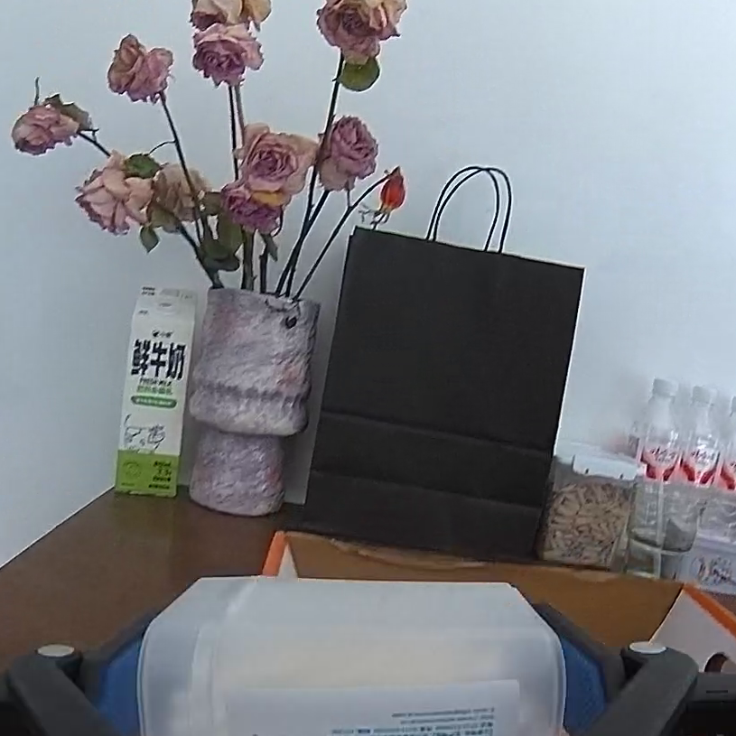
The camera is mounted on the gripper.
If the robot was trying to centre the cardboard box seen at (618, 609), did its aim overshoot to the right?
no

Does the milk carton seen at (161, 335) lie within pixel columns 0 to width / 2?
yes

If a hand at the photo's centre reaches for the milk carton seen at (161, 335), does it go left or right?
left

